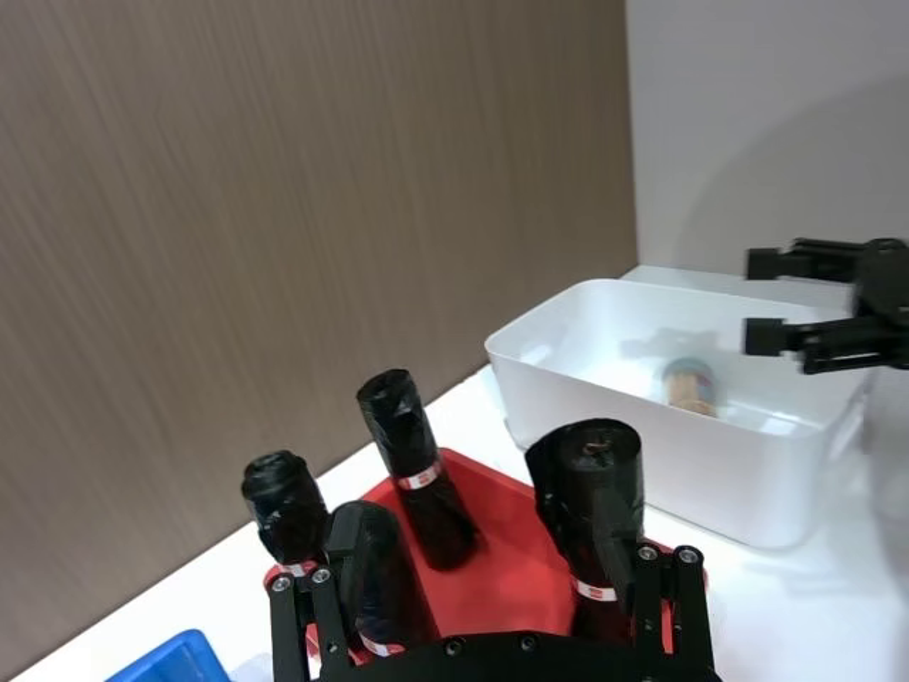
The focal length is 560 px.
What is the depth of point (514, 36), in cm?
67.0
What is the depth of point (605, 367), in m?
0.658
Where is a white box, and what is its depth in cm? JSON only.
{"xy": [588, 354], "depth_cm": 65.6}
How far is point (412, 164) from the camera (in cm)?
60.5
